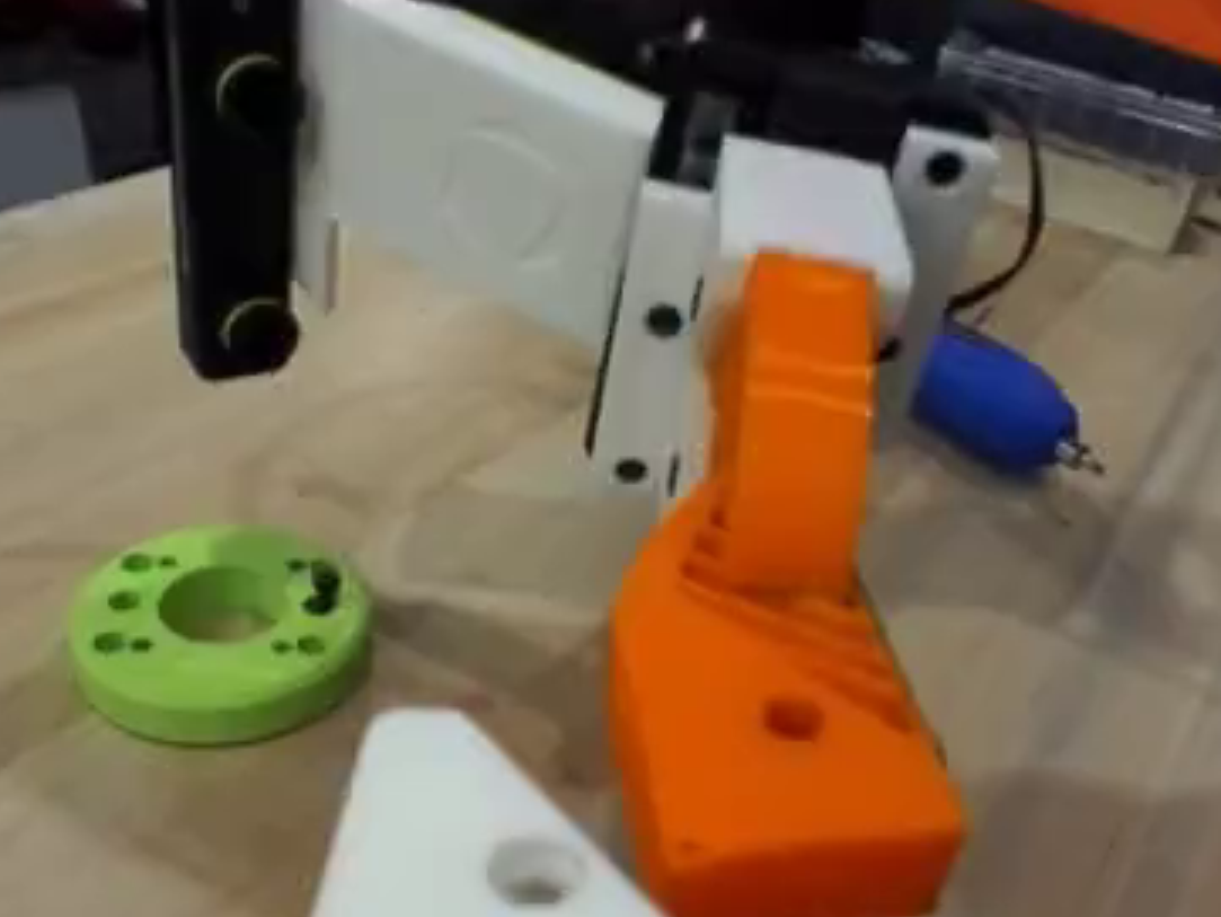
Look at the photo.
depth of the green disc located at (224, 614)
Options: 34 inches | 16 inches | 75 inches
Answer:
16 inches
Let's figure out how wide the green disc located at (224, 614) is.
Options: 3 inches | 2 inches | 1 inch
Answer:
3 inches
